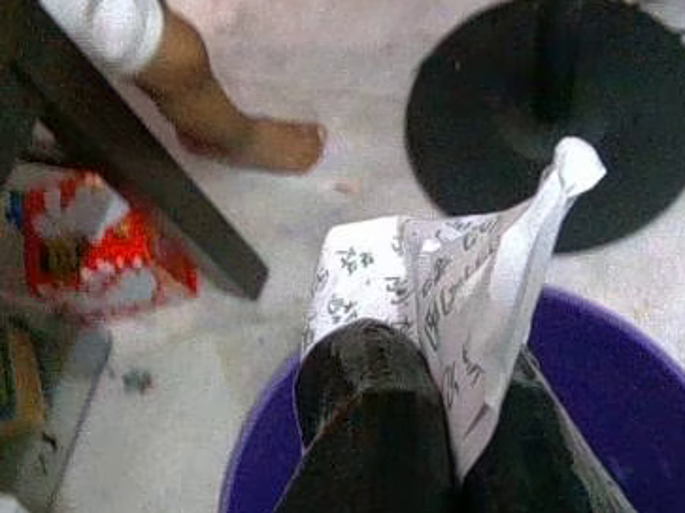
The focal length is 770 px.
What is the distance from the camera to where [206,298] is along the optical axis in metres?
0.814

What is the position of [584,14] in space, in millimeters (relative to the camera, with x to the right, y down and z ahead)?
(245, -244, 796)

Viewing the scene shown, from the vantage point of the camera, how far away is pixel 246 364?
0.780 m

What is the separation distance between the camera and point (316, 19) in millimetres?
903

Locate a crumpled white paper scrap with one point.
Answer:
(463, 300)

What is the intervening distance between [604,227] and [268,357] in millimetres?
351

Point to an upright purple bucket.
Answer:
(665,479)

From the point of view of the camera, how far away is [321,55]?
88.4cm

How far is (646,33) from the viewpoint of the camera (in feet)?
2.546

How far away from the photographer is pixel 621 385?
17.21 inches

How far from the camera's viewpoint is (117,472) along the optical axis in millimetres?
769

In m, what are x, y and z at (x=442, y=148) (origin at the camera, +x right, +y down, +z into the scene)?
(0.101, -0.108, 0.788)

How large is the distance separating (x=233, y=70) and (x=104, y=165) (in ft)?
1.257

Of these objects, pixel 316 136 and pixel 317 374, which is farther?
pixel 316 136

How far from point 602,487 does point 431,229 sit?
0.164 feet

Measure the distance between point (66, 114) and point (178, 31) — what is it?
179mm

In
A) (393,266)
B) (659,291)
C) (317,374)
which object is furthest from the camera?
(659,291)

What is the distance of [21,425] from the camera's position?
76.1cm

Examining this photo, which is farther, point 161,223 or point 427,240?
point 161,223
